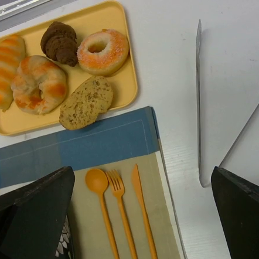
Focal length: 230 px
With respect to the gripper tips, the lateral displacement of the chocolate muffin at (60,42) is 5.7 inches to the left.
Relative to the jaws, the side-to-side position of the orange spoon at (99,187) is 2.8 inches to the left.
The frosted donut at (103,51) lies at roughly 15.9 inches from the camera.
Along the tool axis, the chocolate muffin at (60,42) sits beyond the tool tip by 12.5 inches.
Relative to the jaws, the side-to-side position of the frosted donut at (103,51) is 2.7 inches to the left.
